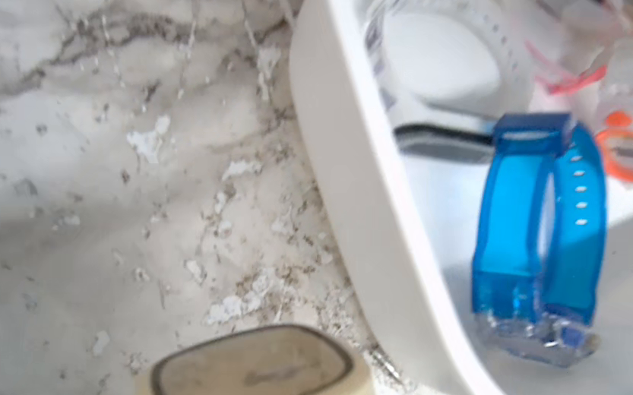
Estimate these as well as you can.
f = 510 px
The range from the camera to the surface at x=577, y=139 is 178 mm.
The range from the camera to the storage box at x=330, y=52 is 121 mm.
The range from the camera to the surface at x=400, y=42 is 187 mm.
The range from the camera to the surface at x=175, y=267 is 154 mm.
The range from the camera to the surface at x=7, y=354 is 134 mm.
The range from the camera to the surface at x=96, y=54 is 160 mm.
